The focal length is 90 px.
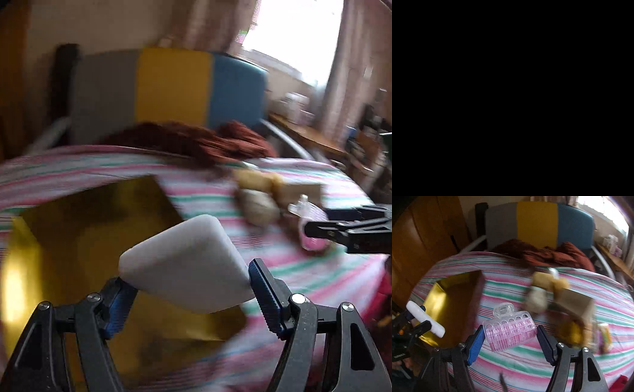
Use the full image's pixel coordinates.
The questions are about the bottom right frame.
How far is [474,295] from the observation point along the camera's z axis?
241 millimetres

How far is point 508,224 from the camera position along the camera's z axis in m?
0.674

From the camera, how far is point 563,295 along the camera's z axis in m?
0.209

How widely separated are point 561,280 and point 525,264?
0.188 meters

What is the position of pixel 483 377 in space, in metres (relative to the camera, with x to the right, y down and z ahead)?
(-0.067, 0.187, 0.162)

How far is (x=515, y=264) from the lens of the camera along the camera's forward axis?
0.376 metres

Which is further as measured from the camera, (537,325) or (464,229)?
(464,229)

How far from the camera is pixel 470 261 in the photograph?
45.8 centimetres

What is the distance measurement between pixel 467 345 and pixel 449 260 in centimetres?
76.8

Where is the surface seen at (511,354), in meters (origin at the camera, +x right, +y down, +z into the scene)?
(0.000, 0.123, 0.193)

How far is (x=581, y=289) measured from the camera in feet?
0.889

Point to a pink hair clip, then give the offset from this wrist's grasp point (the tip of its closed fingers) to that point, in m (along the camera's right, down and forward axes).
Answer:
(511, 328), offset (0.000, -0.003, -0.020)

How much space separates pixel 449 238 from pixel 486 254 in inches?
36.22

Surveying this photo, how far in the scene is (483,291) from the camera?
1.021 feet

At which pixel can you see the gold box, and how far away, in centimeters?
(452, 304), 30.3 centimeters

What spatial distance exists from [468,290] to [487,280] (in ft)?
0.281

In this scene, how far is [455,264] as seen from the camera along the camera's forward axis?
49.7 centimetres

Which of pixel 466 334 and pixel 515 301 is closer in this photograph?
pixel 466 334

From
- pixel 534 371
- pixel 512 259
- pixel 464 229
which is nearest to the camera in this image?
pixel 534 371
